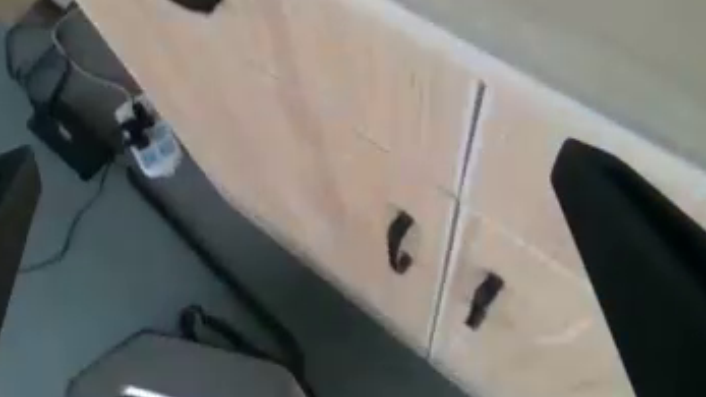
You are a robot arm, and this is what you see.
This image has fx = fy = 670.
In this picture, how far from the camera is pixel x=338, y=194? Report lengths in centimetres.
It's roughly 57 centimetres from the lens.
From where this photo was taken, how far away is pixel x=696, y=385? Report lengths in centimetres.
Estimated at 9 centimetres.
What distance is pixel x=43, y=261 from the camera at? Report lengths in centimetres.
The camera is 120 centimetres from pixel x=43, y=261.
